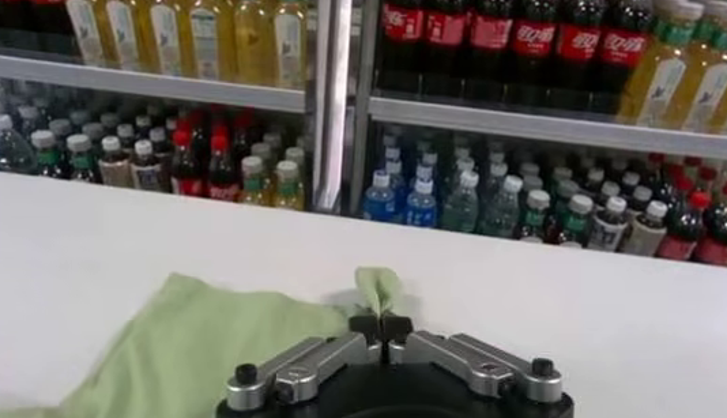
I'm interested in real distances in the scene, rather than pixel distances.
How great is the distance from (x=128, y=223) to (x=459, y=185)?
663mm

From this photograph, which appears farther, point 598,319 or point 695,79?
point 695,79

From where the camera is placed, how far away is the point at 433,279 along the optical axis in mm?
249

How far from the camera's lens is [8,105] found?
3.250 feet

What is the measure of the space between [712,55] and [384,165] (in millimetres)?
576

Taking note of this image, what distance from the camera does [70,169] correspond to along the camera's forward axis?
0.956 metres

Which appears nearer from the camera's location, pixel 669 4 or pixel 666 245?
pixel 669 4

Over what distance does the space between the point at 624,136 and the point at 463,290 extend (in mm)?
658

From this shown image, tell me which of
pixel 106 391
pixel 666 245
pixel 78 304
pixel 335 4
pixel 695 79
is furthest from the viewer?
pixel 666 245

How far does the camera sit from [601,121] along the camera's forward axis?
0.753 meters

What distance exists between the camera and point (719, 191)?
84.2 centimetres

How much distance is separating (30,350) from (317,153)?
0.578 meters

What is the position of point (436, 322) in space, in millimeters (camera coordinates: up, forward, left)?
(-57, 222, -37)

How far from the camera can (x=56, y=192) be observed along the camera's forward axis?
11.62 inches

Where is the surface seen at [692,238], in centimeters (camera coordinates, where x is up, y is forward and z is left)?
(-5.6, 81.7, -61.4)

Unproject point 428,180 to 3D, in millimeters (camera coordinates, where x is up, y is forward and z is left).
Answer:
(56, 883, -128)

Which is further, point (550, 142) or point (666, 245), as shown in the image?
point (550, 142)

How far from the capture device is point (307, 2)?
689 mm

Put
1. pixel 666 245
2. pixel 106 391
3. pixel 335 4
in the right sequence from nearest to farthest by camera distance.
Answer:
1. pixel 106 391
2. pixel 335 4
3. pixel 666 245

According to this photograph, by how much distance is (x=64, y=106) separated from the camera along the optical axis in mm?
1039

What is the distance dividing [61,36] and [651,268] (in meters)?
0.978

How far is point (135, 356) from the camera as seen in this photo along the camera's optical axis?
0.192m

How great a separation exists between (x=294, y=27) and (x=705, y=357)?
72.1 cm
